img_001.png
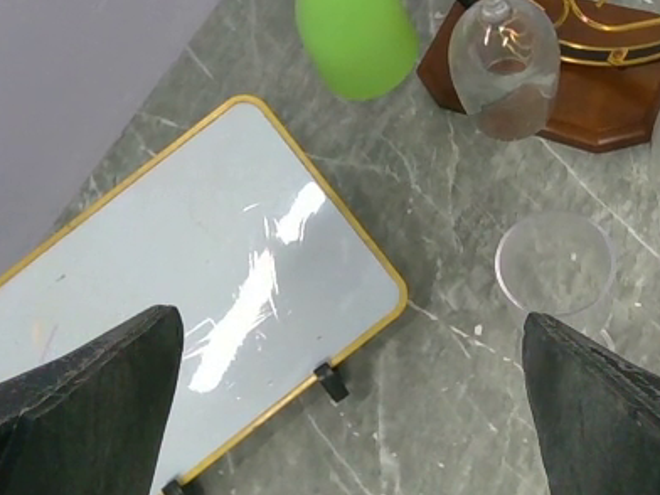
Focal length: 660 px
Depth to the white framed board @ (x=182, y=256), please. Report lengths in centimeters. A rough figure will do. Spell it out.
fifty-one centimetres
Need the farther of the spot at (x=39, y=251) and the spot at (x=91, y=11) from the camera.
the spot at (x=91, y=11)
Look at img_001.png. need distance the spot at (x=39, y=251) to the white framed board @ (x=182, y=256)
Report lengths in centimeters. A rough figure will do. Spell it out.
eleven centimetres
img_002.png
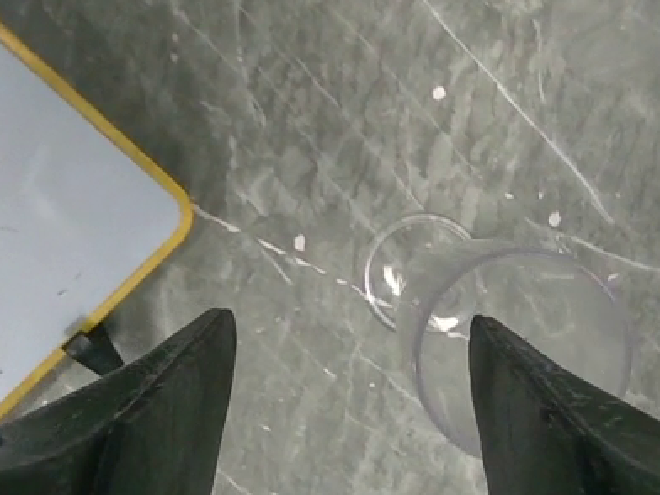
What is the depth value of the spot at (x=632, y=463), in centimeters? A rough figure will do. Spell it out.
seven centimetres
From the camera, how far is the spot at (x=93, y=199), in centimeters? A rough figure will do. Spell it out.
thirty-two centimetres
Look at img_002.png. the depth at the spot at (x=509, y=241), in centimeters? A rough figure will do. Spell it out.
thirty-six centimetres
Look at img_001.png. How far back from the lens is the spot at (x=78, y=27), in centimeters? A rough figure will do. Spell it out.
sixty-three centimetres
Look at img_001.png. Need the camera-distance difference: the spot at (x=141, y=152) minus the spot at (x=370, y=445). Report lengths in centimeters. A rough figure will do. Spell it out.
twenty centimetres
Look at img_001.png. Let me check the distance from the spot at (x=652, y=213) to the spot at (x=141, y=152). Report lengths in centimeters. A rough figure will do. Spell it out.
fifty centimetres
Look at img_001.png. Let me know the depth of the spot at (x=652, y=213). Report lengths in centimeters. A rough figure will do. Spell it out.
fifty centimetres
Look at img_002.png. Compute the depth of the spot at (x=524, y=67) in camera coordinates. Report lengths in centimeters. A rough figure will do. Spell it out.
thirty-six centimetres
